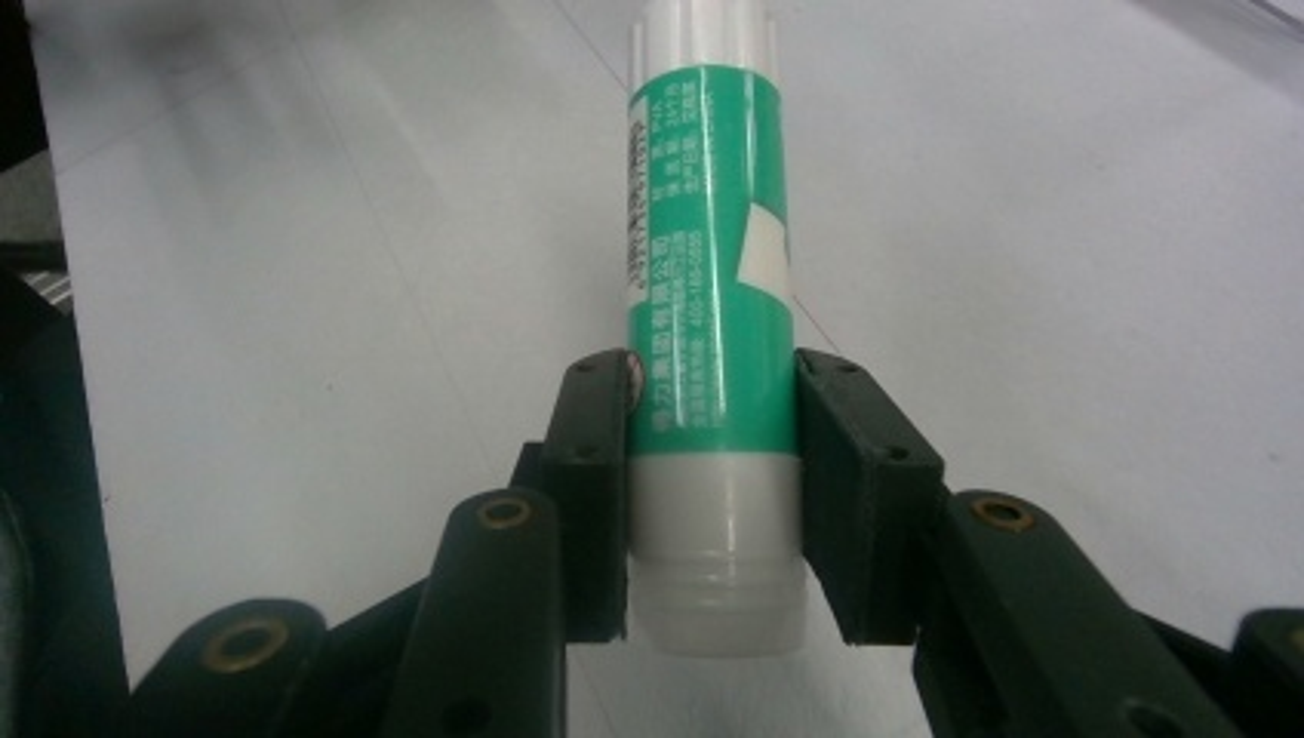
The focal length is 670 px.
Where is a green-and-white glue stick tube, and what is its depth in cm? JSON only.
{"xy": [718, 582], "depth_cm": 8.3}
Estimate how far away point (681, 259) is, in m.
0.092
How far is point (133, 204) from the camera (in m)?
0.244
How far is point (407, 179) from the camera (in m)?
0.224
